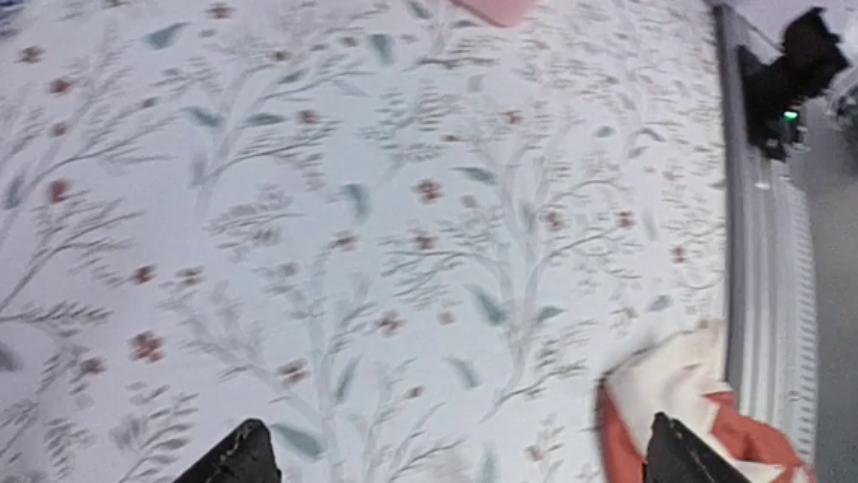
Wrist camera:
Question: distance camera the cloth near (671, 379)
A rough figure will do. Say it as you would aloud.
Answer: Thirty-four centimetres

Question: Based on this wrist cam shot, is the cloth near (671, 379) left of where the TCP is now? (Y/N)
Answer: N

